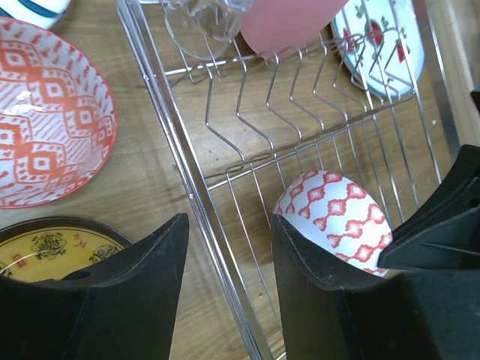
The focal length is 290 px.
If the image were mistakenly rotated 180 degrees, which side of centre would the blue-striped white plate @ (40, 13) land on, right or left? right
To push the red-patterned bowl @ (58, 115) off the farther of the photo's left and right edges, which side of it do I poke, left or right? left
